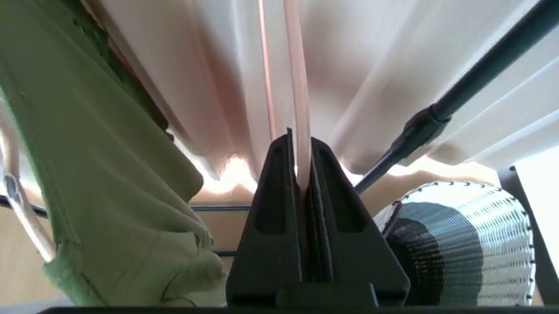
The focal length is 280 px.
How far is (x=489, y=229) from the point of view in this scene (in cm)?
73.3

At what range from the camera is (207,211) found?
1023mm

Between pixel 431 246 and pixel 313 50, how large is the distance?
2.487 feet

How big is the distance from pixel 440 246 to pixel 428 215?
115 millimetres

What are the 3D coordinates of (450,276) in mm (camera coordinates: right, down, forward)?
(512, 349, 844)

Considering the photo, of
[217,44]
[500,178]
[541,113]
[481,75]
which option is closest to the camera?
[481,75]

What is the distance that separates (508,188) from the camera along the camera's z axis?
1.106 meters

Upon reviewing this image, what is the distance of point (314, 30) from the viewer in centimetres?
50.6

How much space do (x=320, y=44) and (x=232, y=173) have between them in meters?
0.639

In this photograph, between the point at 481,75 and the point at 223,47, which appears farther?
the point at 223,47

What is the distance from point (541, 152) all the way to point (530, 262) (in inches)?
22.37

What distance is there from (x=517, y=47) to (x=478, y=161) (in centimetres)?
105.5

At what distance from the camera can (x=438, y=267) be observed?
2.931 ft

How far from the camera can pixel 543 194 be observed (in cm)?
99.6

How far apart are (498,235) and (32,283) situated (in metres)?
1.380

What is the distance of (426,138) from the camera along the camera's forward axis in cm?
33.5

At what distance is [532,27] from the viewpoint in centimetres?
19.8

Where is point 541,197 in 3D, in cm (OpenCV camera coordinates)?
(93.3, 13.7, 100.2)

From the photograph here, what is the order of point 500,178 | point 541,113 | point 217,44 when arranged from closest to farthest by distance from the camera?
point 217,44 → point 541,113 → point 500,178

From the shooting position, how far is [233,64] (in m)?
0.563

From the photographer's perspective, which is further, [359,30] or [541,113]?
[541,113]

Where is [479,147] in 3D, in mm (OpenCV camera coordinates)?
(697, -38, 980)
